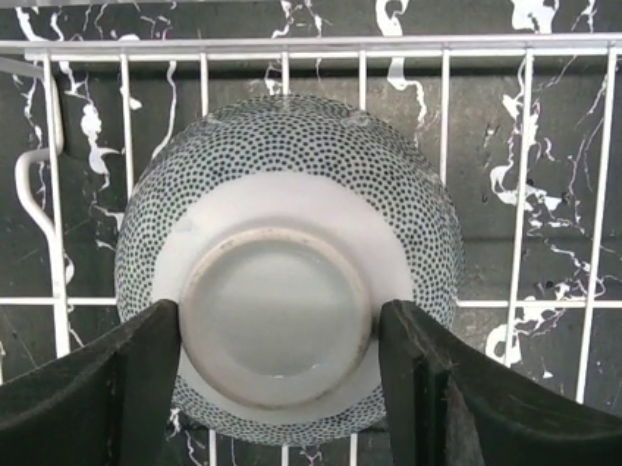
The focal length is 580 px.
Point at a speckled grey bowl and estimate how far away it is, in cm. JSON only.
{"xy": [299, 167], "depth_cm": 14.3}
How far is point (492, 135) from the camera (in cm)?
23.2
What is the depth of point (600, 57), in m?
0.225
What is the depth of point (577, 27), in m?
0.223
